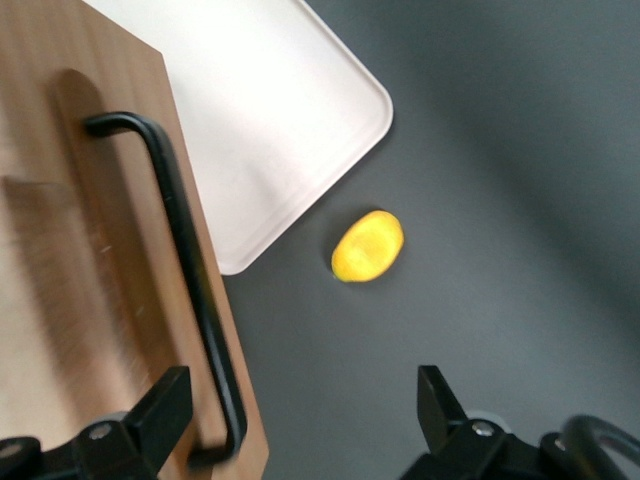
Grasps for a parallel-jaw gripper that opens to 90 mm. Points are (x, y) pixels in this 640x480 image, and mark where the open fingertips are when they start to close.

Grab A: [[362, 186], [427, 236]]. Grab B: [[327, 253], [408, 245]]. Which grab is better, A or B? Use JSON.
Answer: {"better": "B", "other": "slips"}

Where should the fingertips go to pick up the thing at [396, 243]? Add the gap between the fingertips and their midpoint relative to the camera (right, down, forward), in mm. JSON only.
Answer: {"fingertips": [[337, 226], [397, 265]], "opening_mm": 76, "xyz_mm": [46, 6, 413]}

